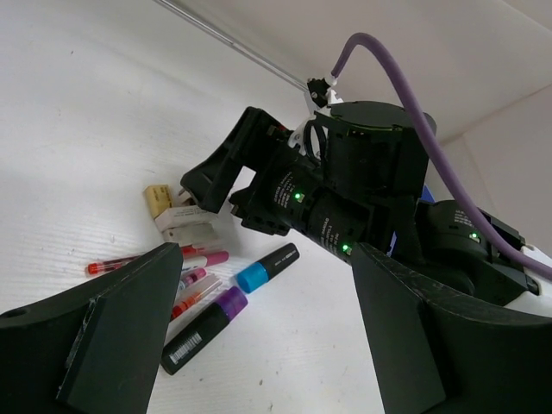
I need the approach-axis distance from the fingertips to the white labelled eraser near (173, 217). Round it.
12 cm
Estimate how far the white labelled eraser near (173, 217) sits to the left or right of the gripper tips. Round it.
9 cm to the left
